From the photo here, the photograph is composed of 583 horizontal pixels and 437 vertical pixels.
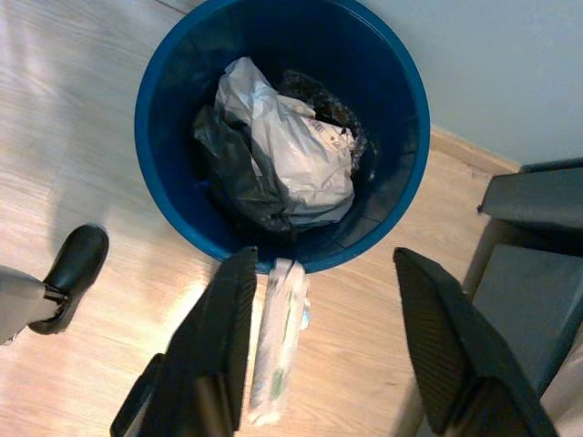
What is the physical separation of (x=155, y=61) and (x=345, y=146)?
0.243m

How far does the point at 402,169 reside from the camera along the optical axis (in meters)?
0.431

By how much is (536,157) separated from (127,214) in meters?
0.661

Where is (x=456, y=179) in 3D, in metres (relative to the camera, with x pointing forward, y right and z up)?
(0.689, 0.309, 0.063)

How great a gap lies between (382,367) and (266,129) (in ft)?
1.585

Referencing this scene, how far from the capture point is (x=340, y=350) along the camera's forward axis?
658 millimetres

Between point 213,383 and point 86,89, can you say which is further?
point 86,89

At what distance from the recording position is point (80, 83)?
59.2cm

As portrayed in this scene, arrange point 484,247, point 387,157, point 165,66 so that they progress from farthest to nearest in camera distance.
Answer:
point 484,247 > point 387,157 > point 165,66

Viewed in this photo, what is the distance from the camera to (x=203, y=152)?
18.72 inches

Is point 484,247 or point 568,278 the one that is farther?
point 484,247

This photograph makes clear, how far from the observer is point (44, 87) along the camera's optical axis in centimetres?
58.5

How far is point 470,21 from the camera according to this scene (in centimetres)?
35.5

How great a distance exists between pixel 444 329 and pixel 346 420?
0.681m

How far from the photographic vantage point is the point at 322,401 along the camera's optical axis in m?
0.653

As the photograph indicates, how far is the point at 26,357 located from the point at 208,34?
1.851 feet

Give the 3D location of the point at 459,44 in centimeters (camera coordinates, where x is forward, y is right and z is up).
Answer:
(39.0, 17.8, 18.0)

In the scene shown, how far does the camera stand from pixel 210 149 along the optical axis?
1.548ft

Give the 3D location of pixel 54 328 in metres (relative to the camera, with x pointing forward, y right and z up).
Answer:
(0.560, -0.362, -0.175)

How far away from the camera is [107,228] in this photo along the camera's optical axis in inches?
23.50

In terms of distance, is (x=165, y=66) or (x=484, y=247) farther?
(x=484, y=247)

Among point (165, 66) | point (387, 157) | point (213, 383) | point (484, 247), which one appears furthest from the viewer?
point (484, 247)

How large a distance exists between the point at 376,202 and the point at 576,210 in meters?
0.286
